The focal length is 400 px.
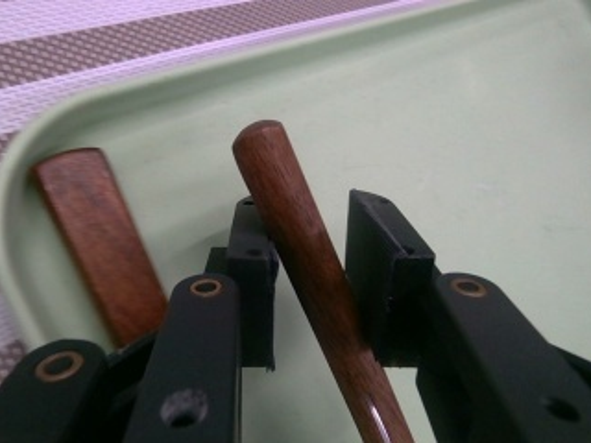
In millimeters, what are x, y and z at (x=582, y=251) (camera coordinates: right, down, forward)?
(149, 16, 218)

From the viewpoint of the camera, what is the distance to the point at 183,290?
0.225 feet

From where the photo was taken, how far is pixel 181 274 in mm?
105

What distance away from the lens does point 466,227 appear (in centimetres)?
17.2

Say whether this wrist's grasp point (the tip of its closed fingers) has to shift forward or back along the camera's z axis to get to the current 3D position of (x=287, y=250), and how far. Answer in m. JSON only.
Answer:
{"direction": "back", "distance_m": 0.030}

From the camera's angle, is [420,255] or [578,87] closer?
[420,255]

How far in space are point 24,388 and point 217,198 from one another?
73 millimetres

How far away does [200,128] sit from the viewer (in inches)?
4.61

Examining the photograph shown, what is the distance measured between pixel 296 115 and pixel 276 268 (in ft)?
0.24

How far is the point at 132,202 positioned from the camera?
0.336 feet

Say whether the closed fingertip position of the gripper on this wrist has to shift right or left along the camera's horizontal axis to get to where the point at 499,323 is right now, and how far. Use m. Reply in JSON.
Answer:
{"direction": "right", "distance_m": 0.029}

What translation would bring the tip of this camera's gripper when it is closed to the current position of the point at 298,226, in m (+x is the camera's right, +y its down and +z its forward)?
(-0.002, -0.001, -0.032)

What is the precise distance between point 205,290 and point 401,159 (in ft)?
0.37

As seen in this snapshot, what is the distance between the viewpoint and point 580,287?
0.686 feet

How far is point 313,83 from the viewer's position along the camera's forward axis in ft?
0.47

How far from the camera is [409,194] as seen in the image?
0.518ft

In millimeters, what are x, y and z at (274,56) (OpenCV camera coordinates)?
(-7, -53, 127)

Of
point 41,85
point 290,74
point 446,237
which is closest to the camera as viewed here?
point 41,85

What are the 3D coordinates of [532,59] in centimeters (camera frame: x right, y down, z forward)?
(13.5, -9.3, 23.7)

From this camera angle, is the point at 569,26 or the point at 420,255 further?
the point at 569,26

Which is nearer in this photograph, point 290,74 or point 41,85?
point 41,85

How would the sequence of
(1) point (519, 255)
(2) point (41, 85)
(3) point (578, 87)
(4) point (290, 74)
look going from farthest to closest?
(3) point (578, 87) → (1) point (519, 255) → (4) point (290, 74) → (2) point (41, 85)

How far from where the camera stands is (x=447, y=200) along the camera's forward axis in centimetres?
16.9

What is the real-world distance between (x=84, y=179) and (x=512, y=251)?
0.578ft

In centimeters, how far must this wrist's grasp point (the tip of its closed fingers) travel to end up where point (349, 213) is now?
1.9

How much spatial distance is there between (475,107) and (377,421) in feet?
0.53
